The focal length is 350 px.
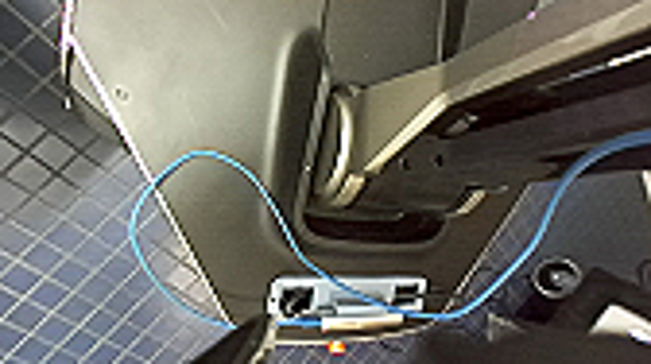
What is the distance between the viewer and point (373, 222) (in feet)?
1.48

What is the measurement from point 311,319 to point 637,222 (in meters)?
1.46

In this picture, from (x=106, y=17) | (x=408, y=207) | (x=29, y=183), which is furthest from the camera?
(x=29, y=183)

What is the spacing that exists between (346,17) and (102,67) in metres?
0.28

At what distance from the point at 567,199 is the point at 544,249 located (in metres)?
0.18

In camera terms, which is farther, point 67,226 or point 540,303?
point 540,303

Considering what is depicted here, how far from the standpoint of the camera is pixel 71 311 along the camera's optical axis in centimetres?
62.1

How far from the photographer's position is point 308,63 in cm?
35.6

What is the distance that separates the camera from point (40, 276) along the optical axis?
1.933ft

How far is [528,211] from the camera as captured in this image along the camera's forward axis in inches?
40.95

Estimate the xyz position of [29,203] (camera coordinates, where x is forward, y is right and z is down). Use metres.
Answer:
(0.558, -0.473, 0.020)

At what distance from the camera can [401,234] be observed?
44.9cm

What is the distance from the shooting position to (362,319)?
432 mm

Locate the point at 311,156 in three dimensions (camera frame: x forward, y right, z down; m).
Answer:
(0.350, -0.009, -0.035)

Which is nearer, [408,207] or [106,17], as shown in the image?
[106,17]

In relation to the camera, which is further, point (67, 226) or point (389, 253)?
point (67, 226)

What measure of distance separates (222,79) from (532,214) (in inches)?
41.13

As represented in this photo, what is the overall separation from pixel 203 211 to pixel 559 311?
1.02m

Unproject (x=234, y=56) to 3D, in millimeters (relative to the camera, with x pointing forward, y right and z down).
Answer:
(341, -85, -134)

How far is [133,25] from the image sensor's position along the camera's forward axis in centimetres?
31.2

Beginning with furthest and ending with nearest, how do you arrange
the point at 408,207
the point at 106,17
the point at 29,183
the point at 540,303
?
the point at 540,303
the point at 29,183
the point at 408,207
the point at 106,17

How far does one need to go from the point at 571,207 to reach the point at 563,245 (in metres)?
0.14

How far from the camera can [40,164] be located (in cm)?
55.0
